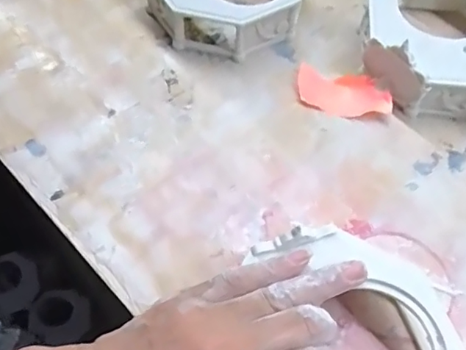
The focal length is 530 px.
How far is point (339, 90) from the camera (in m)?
0.362
